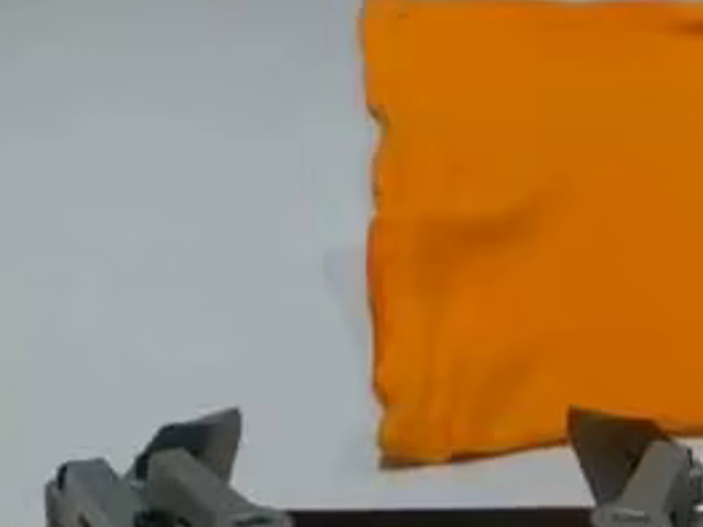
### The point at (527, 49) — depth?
56.7 cm.

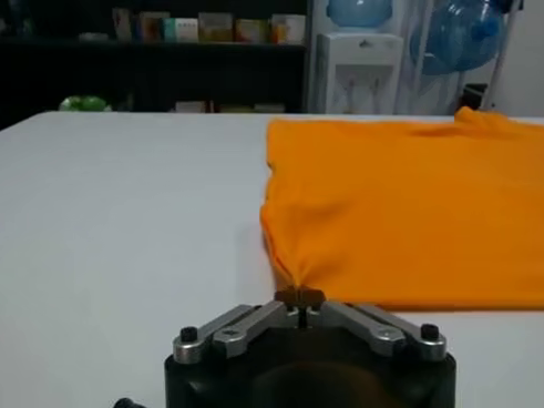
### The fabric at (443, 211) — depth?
34.4 cm.

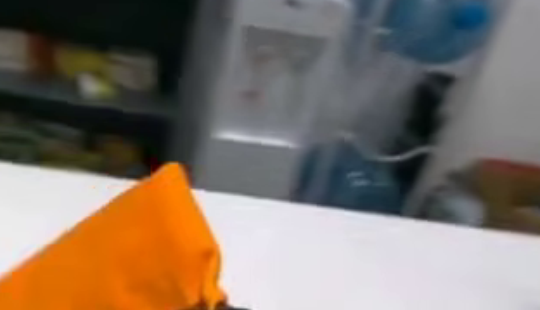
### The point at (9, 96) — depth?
148.9 cm.

